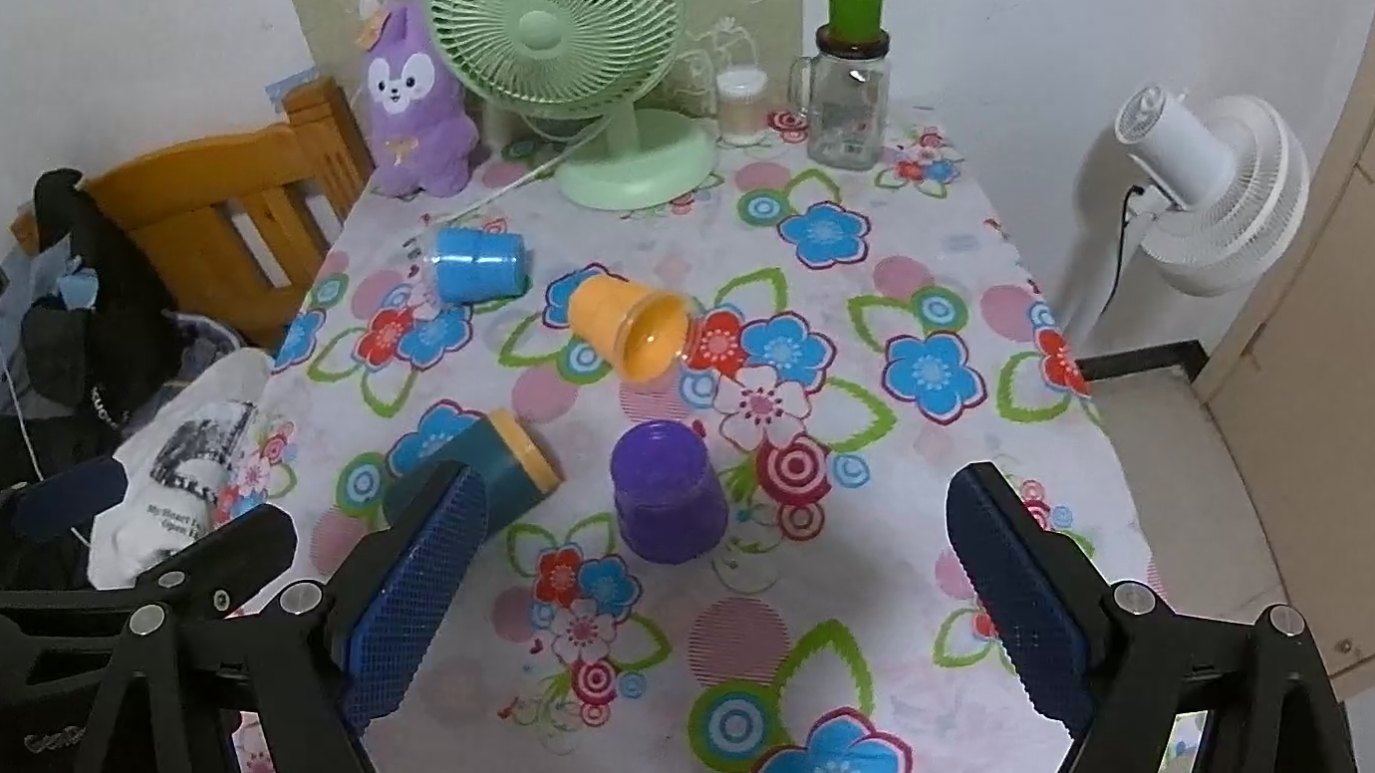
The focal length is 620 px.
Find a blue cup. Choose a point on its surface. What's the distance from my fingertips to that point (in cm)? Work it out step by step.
Where the fingertips would meet: pixel (720, 468), depth ≈ 12.9 cm
Blue cup: pixel (473, 263), depth ≈ 48.3 cm
Ahead = object depth - fingertip depth = 48.3 - 12.9 = 35.4 cm
Right of the fingertips ≈ -20.3 cm
Down from the fingertips ≈ -6.7 cm
Total distance = √(ahead² + right² + down²) = √(35.4² + (-20.3)² + (-6.7)²) = 41.4 cm
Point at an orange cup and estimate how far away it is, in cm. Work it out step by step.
Pixel: (640, 326)
Opposite edges: (589, 278), (675, 359)
Size in pixels = √((675 - 589)² + (359 - 278)²) = 118 px
Physical size ≈ 8.8 cm
Distance = focal length × physical size / size in pixels = 620 × 8.8 / 118 = 46.2 cm
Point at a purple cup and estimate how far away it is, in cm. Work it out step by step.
Pixel: (673, 515)
Opposite edges: (614, 509), (716, 475)
Size in pixels = √((716 - 614)² + (509 - 475)²) = 108 px
Physical size ≈ 5.8 cm
Distance = focal length × physical size / size in pixels = 620 × 5.8 / 108 = 33.3 cm
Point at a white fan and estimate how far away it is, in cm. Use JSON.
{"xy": [1221, 209], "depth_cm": 55.7}
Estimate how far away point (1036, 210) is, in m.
0.843
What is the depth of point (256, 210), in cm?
69.9
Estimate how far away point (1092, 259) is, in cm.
92.4
